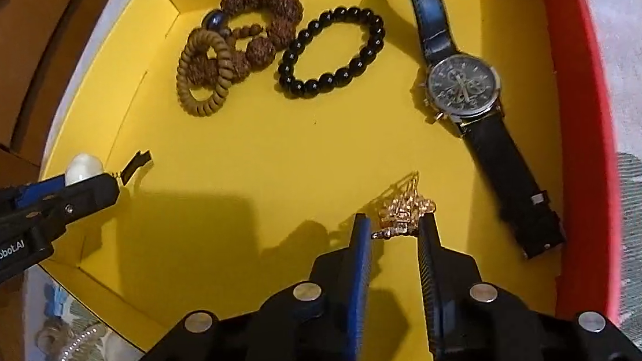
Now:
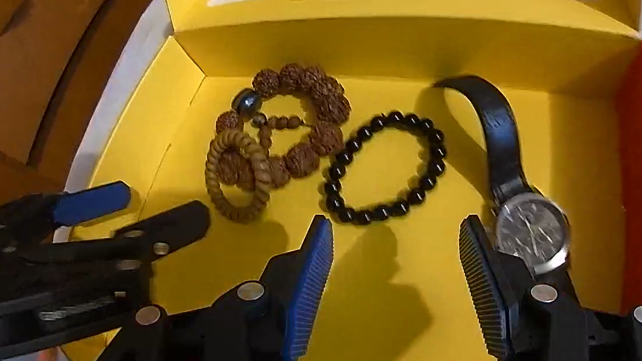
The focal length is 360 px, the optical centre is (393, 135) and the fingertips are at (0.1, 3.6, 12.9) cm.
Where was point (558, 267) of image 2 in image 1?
[491, 112]
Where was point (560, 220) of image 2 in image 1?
[489, 74]
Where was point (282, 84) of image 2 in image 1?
[246, 2]
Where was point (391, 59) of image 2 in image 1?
out of view
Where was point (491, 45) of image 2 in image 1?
out of view
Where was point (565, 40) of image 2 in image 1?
out of view
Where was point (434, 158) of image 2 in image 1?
[373, 36]
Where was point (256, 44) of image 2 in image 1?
out of view
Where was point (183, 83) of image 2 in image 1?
[159, 17]
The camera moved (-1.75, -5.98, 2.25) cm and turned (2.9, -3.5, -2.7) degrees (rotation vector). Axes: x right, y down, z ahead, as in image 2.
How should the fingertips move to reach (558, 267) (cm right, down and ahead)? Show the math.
Same point in image 1: (491, 112)
Lens distortion: too large to triangulate
Depth by eye ≈ 14.4 cm
Right of the camera ≈ 7.5 cm
Down from the camera ≈ 6.0 cm
From the fingertips = (right, down, depth) − fingertips = (7.5, 6.0, 14.4) − (0.1, 3.6, 12.9) = (7.4, 2.4, 1.5) cm
Between the fingers? no
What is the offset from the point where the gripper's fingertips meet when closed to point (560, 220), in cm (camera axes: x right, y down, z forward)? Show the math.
Same point in image 1: (489, 74)
Lens distortion: too large to triangulate
Depth by eye ≈ 15.3 cm
Right of the camera ≈ 7.9 cm
Down from the camera ≈ 4.0 cm
From the fingertips = (right, down, depth) − fingertips = (7.9, 4.0, 15.3) − (0.1, 3.6, 12.9) = (7.8, 0.4, 2.4) cm
Between the fingers? no
